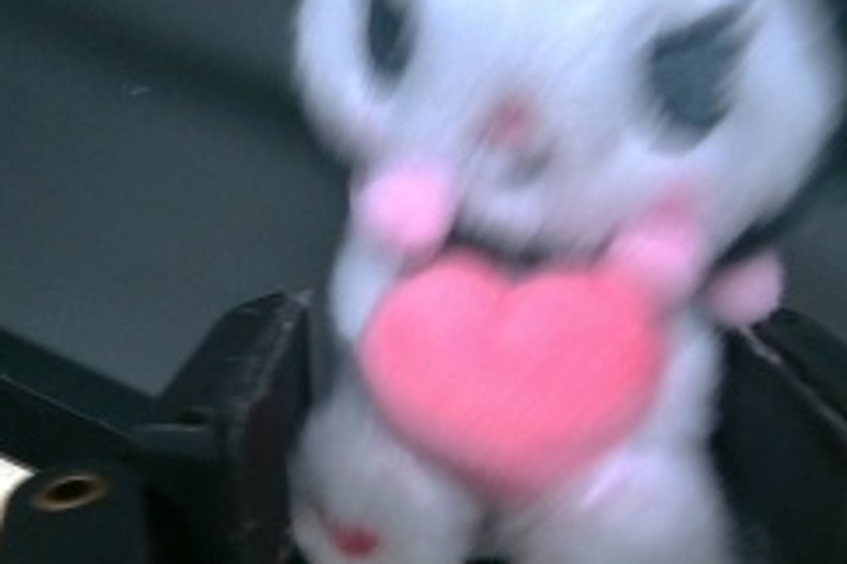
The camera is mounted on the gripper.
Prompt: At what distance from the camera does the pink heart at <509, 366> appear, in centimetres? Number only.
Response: 7.7

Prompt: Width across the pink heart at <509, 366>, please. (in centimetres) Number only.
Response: 3.0

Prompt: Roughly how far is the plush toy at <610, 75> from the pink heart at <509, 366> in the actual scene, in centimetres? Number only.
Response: 3.0

